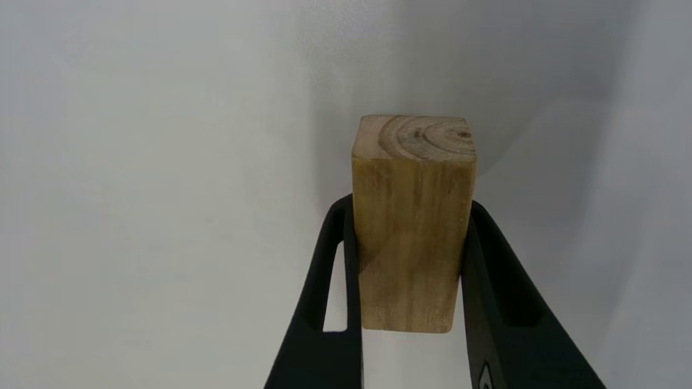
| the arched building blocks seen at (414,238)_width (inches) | 1 |
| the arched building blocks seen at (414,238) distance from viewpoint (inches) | 4 |
